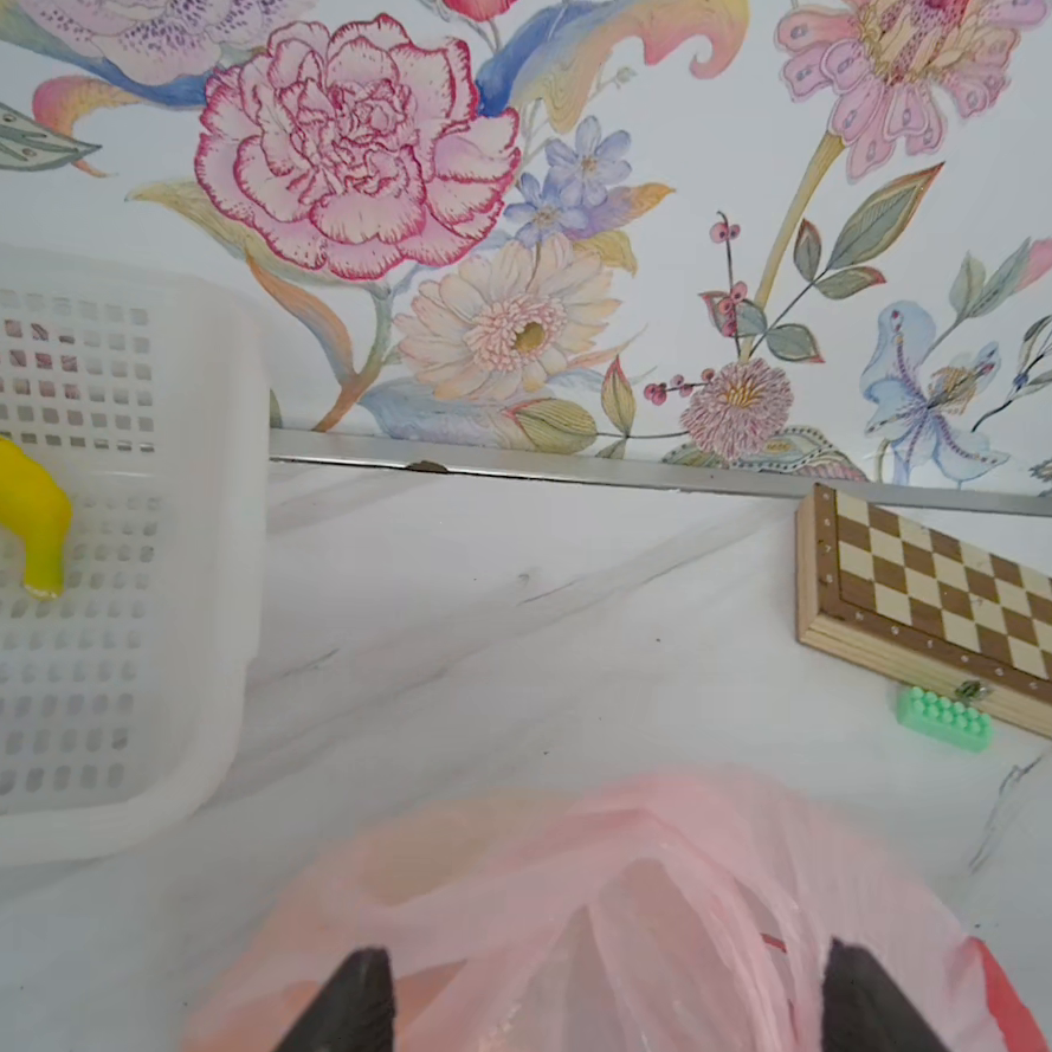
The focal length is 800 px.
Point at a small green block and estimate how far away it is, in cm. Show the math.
Pixel: (931, 714)
Endpoints: (897, 701), (991, 737)
Size in pixels = sqrt((991 - 897)^2 + (737 - 701)^2) = 101 px
True size ≈ 6.3 cm
Depth = focal length * true size / size in pixels = 800 * 6.3 / 101 = 49.9 cm
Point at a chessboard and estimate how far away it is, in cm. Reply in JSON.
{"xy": [916, 605], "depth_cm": 53.1}
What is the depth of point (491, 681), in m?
0.43
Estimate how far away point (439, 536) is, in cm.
47.3
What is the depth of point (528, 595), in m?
0.47
